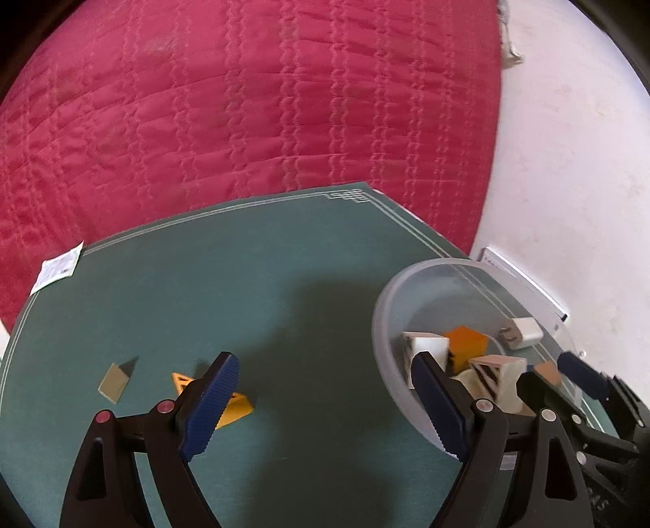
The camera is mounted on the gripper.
Checking: how far is the point at (423,384) from my camera right now, in centimetres? Roughly is fine. 9 centimetres
Checking: how far is the point at (320,172) from my camera right now, in centimetres? Roughly is fine. 48 centimetres
Checking: how far is the point at (176,230) from my camera right now, in centimetres? Roughly is fine. 36 centimetres
Checking: how far is the point at (278,459) from my camera right now, in centimetres? Roughly is fine. 14 centimetres
Checking: how far is the point at (141,186) from my camera right now, in centimetres? Roughly is fine. 35 centimetres
Checking: how far is the point at (523,410) from my camera right now, in centimetres? Roughly is fine. 13 centimetres
how about the point at (258,457), is it farther than 7.2 centimetres from the camera yes
